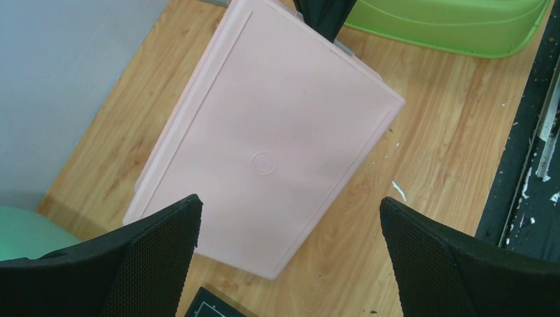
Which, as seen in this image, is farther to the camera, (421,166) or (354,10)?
(354,10)

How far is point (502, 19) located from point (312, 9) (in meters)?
0.294

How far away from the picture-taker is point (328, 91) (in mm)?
288

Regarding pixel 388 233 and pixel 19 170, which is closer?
pixel 388 233

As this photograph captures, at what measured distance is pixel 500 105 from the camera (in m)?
0.430

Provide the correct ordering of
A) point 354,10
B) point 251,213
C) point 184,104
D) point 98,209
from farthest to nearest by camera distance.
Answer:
point 98,209, point 354,10, point 251,213, point 184,104

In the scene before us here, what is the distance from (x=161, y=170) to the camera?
299mm

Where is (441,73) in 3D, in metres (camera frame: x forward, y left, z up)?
(0.468, -0.257, 0.135)

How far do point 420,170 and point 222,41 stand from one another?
32.9 centimetres

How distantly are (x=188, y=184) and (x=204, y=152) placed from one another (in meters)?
0.039

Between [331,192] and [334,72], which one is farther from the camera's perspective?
[331,192]

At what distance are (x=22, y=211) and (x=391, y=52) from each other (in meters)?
0.666

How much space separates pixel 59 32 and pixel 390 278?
25.67 inches

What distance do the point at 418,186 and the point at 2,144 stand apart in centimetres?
66.0

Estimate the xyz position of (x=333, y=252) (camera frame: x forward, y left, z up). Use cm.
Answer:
(42.5, -7.6, -13.6)

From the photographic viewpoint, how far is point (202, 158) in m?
0.298

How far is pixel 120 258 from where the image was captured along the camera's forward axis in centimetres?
8.1

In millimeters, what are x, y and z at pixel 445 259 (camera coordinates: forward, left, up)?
(83, -48, -29)

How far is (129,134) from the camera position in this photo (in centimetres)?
58.3

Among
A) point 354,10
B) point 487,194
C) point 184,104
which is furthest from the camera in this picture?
point 354,10

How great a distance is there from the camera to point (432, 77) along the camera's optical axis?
470 mm

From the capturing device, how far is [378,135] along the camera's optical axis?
313mm

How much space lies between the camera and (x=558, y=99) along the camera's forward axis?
413 millimetres
